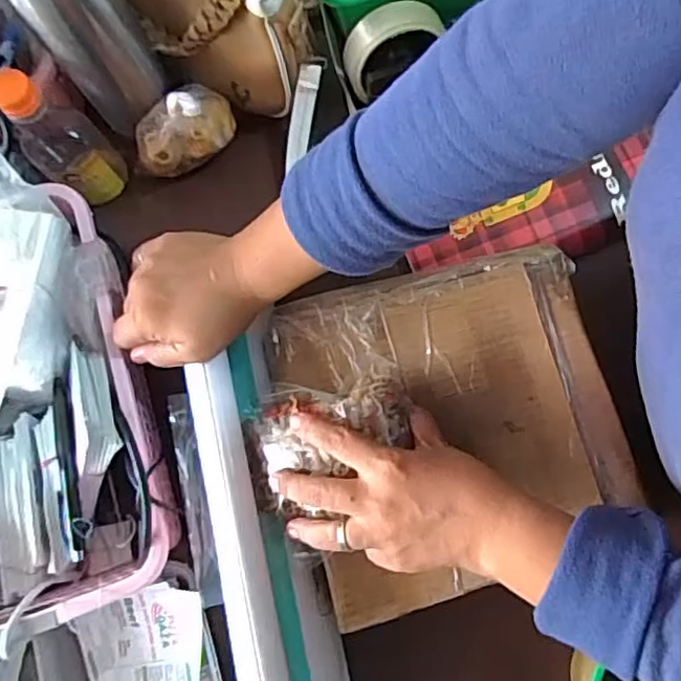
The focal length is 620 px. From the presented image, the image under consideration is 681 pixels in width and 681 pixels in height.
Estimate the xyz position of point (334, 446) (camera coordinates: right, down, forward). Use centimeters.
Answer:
(0.0, 6.7, 39.7)

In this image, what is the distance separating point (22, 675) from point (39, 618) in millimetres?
141

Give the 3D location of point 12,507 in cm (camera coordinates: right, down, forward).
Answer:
(-22.9, 11.9, 48.0)

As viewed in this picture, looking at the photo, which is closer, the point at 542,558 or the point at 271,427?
the point at 542,558

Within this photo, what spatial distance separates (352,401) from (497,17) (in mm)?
249

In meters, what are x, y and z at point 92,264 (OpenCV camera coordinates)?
(-0.171, -0.055, 0.470)

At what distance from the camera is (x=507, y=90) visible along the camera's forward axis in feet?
0.897

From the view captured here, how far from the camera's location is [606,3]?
223 mm

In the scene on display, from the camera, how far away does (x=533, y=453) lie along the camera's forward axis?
1.430 feet

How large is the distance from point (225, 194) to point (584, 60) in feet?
1.488

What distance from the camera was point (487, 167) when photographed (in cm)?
31.1

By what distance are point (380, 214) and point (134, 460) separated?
245 millimetres

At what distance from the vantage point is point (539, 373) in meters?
0.450

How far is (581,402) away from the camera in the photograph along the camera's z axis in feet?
1.450

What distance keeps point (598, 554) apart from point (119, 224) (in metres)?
0.517

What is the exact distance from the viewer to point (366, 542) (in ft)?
1.267

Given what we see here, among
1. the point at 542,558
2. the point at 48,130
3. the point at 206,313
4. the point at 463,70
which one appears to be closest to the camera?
the point at 463,70

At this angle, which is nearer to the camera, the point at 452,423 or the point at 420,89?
the point at 420,89

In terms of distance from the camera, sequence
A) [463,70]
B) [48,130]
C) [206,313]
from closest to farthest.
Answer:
[463,70]
[206,313]
[48,130]

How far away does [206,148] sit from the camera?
57.2cm

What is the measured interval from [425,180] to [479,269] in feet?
0.515

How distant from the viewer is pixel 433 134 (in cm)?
31.0

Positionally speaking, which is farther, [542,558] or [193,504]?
[193,504]
